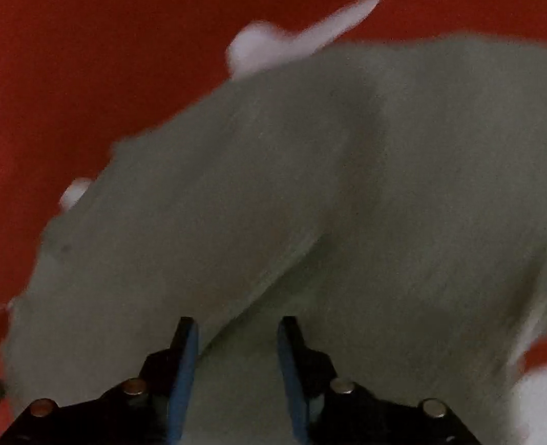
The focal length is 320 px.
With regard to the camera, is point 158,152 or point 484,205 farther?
point 158,152

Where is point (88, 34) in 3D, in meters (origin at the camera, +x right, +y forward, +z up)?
(-0.109, 0.144, 0.120)

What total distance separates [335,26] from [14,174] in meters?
0.269

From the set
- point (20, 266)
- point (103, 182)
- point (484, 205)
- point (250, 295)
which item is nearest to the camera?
point (484, 205)

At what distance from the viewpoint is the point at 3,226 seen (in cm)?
22.8

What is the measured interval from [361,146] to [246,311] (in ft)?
0.312

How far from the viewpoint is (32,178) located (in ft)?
0.689

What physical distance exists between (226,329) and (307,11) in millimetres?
211

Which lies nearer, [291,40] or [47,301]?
[291,40]

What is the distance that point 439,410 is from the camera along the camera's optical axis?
6.5 cm

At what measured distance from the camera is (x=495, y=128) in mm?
114

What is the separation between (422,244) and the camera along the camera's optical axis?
117 mm

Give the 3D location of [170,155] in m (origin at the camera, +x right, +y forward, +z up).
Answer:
(-0.066, 0.195, 0.044)

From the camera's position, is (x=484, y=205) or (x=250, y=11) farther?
(x=250, y=11)

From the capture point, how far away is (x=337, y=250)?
0.136 meters

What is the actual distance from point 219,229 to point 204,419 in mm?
103

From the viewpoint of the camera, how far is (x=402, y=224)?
0.402ft

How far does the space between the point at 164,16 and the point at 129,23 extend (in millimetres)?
23

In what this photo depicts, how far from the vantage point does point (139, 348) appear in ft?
0.563

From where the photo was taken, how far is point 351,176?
0.138 meters

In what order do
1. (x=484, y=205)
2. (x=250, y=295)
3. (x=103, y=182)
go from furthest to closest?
(x=103, y=182)
(x=250, y=295)
(x=484, y=205)

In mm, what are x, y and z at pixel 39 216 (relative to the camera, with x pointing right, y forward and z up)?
(-231, 250, 10)
